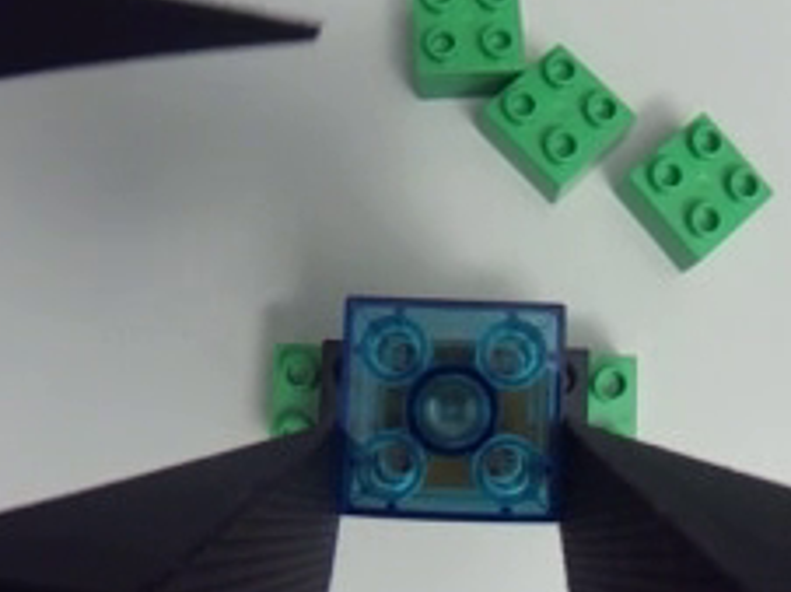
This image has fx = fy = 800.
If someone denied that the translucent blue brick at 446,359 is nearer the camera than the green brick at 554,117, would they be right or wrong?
Wrong.
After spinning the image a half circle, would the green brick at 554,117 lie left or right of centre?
Left.
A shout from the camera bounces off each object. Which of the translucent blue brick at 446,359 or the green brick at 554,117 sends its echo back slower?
The green brick.
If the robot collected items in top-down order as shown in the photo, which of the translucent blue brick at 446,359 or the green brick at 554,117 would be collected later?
The translucent blue brick.
